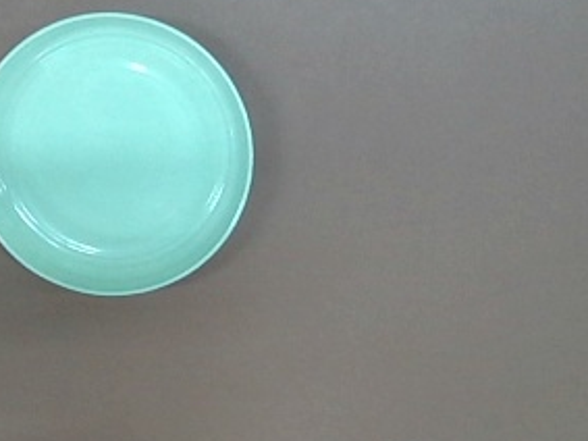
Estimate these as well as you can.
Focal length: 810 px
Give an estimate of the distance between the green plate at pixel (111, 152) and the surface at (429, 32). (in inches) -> Roughly 9.5 inches.
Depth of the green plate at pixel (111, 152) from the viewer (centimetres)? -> I'd estimate 56.6 centimetres.
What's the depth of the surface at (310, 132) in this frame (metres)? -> Maybe 0.582 metres.
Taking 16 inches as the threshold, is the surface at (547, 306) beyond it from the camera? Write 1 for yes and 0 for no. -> 1
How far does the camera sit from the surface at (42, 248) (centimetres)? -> The depth is 56.5 centimetres.
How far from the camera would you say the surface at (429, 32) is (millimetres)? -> I'd estimate 575 millimetres.
